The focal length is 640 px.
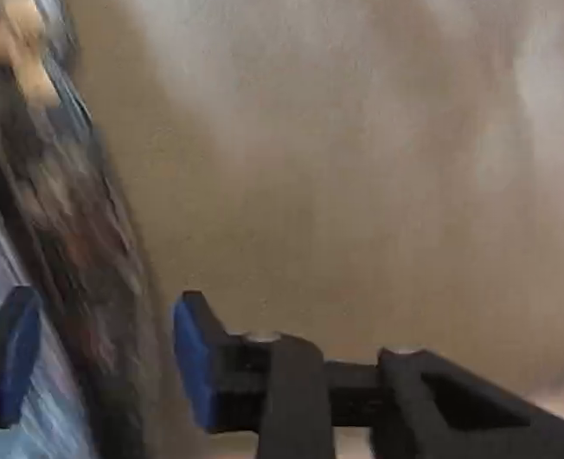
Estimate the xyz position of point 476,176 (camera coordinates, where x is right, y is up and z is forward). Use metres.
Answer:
(0.089, 0.022, 0.286)

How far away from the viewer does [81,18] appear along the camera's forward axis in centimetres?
24.7

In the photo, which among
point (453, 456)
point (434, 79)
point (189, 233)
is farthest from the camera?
point (434, 79)

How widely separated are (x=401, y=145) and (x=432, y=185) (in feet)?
0.072

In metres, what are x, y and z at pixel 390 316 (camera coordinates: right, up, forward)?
(0.046, -0.036, 0.264)

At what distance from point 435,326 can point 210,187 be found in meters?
0.111

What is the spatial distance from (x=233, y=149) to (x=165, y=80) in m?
0.039

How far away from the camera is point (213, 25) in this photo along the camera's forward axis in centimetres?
26.0

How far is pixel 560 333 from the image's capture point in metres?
0.282

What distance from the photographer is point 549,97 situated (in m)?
0.310

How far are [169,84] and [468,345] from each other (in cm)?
16.7

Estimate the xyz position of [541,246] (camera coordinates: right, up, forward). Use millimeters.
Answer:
(122, -10, 285)

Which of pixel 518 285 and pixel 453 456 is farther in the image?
pixel 518 285

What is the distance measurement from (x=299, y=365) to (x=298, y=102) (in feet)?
0.613

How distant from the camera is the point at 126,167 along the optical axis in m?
0.240

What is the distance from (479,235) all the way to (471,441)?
219mm

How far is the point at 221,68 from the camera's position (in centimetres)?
25.8

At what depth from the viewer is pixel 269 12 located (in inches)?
10.53

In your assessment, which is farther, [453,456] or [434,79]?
[434,79]

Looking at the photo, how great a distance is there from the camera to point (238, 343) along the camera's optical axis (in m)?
0.101

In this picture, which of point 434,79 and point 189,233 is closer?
point 189,233

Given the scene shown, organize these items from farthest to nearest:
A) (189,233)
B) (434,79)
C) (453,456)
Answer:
(434,79)
(189,233)
(453,456)

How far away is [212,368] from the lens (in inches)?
3.89
